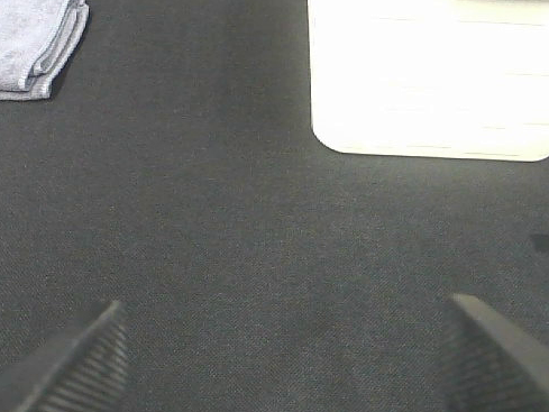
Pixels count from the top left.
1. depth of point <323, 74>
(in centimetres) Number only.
42.9
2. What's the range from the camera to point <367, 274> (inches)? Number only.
16.2
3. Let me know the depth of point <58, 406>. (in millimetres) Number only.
87
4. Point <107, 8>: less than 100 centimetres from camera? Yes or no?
Yes.
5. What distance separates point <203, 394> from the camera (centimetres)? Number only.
35.2
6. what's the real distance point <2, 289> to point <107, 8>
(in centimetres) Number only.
33.6
